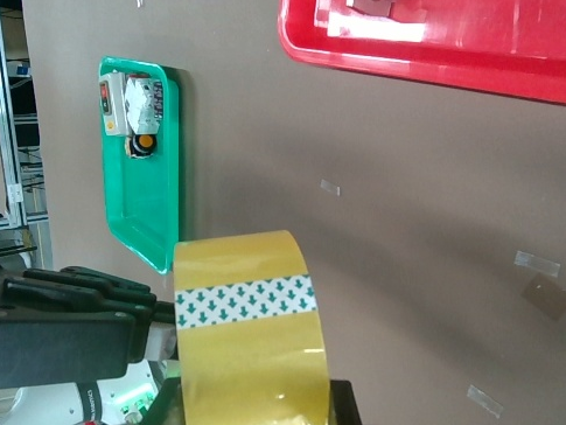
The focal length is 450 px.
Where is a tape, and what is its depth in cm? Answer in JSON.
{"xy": [256, 377], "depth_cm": 17.0}
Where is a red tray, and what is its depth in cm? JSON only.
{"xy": [500, 27], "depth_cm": 31.2}
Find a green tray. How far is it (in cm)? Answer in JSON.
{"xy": [141, 186], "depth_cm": 82.2}
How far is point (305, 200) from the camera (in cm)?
50.2
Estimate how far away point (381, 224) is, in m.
0.428
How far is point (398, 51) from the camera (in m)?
0.368
